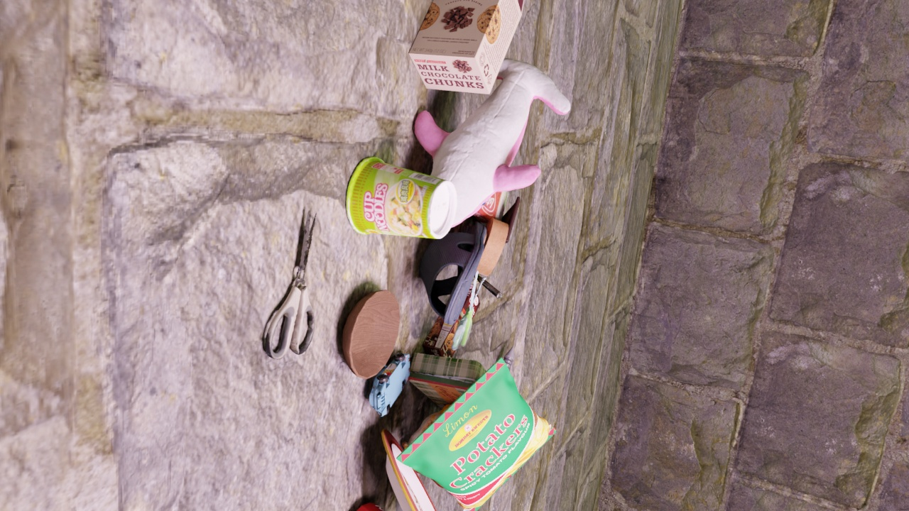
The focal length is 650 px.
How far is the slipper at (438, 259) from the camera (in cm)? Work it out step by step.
Edge pixels: (474, 218), (437, 315)
True span parallel to the image plane: about 15.5 cm
Apparent span = sqrt((474 - 437)^2 + (315 - 218)^2) = 104 px
Depth = focal length * true span / apparent span = 650 * 15.5 / 104 = 96.9 cm
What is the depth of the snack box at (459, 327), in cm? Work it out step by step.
Edge pixels: (477, 279), (434, 355)
True span parallel to the image plane: about 14.6 cm
Apparent span = sqrt((477 - 434)^2 + (355 - 279)^2) = 87 px
Depth = focal length * true span / apparent span = 650 * 14.6 / 87 = 109.1 cm
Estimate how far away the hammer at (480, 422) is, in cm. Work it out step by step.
Edge pixels: (505, 357), (463, 506)
True span parallel to the image plane: about 30.7 cm
Apparent span = sqrt((505 - 463)^2 + (506 - 357)^2) = 155 px
Depth = focal length * true span / apparent span = 650 * 30.7 / 155 = 128.7 cm
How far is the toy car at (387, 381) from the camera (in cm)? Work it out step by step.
Edge pixels: (408, 354), (373, 409)
True span parallel to the image plane: about 9.3 cm
Apparent span = sqrt((408 - 373)^2 + (409 - 354)^2) = 65 px
Depth = focal length * true span / apparent span = 650 * 9.3 / 65 = 93.0 cm
